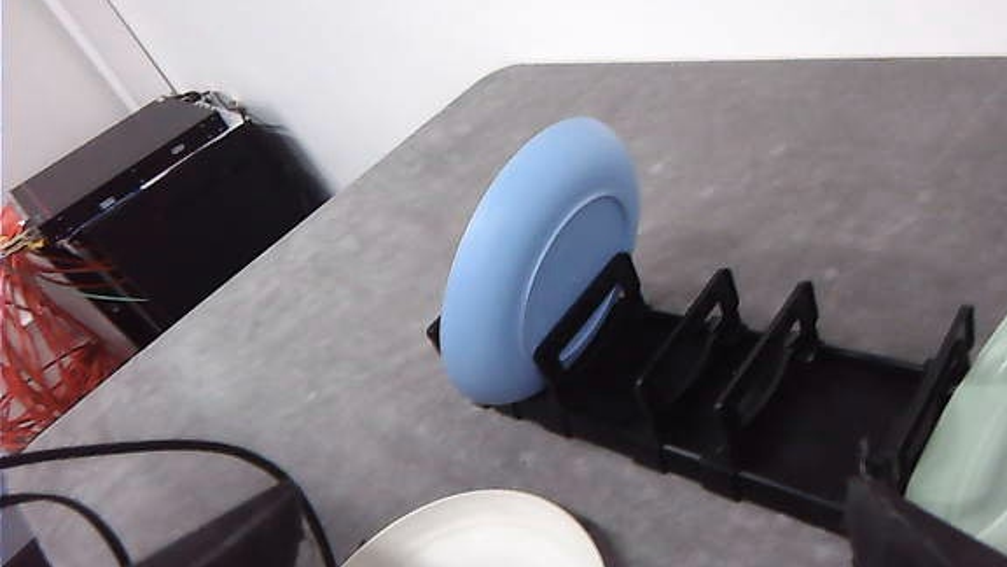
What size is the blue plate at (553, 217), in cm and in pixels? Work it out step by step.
Physical size ≈ 18.1 cm
Edge pixels: (452, 382), (614, 137)
Apparent size = √((614 − 452)² + (382 − 137)²) = 294 px
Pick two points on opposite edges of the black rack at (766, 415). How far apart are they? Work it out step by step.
Physical size ≈ 22.4 cm
Edge pixels: (567, 312), (930, 428)
Apparent size = √((930 − 567)² + (428 − 312)²) = 381 px
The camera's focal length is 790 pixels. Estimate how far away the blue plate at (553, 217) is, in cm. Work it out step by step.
Depth = focal length × physical size ÷ apparent size = 790 × 18.1 ÷ 294 = 48.6 cm
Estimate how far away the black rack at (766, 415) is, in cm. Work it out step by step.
Depth = focal length × physical size ÷ apparent size = 790 × 22.4 ÷ 381 = 46.4 cm
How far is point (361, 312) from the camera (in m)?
0.76
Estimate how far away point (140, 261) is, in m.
1.64
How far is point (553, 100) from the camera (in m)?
0.97
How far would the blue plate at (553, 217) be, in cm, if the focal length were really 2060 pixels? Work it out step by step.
Depth = focal length × physical size ÷ apparent size = 2060 × 18.1 ÷ 294 = 126.8 cm
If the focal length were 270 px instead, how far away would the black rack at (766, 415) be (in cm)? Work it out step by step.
Depth = focal length × physical size ÷ apparent size = 270 × 22.4 ÷ 381 = 15.9 cm
